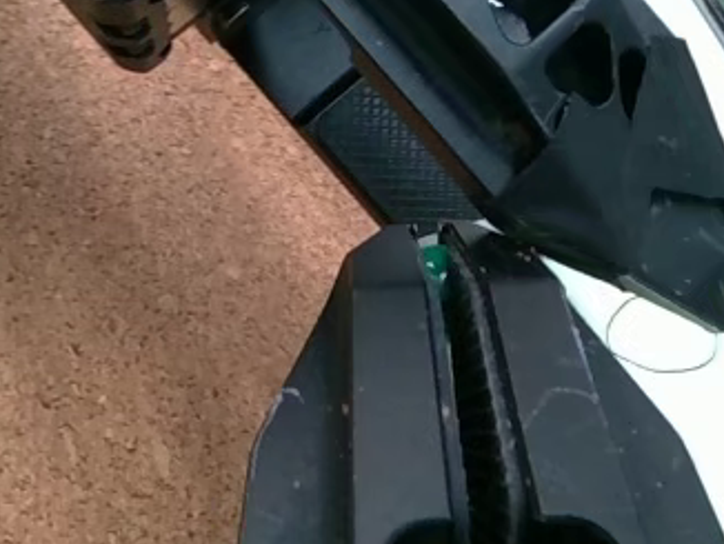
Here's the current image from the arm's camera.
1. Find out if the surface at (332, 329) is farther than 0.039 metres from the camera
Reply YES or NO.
YES
